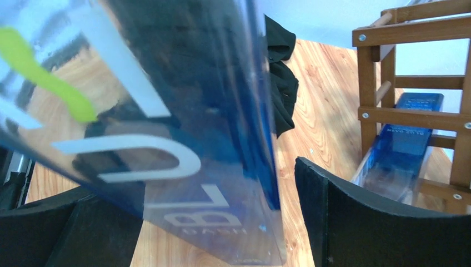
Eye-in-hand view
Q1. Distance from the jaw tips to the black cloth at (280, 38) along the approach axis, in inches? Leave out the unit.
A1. 13.2

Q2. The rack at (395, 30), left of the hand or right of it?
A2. right

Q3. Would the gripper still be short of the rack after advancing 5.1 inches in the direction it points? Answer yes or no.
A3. yes

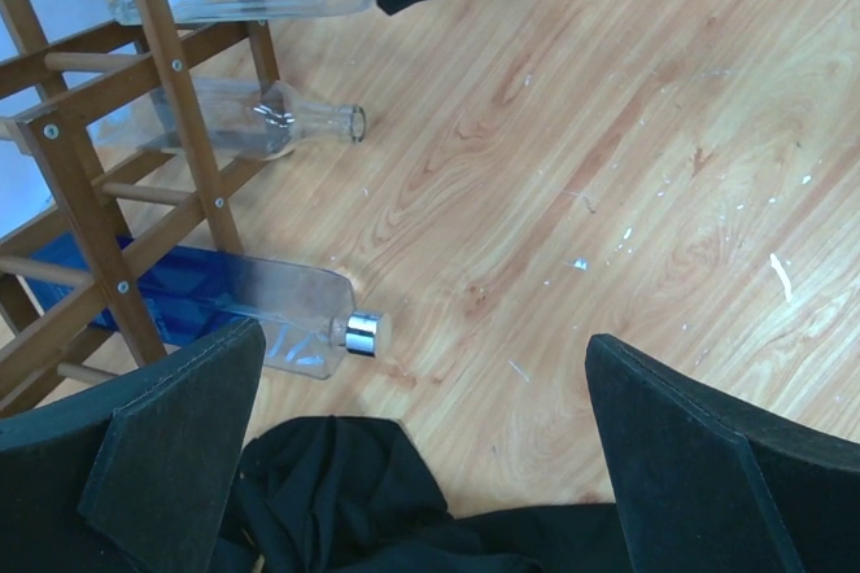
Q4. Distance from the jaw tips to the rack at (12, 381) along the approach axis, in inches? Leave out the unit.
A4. 2.4

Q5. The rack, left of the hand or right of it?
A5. left

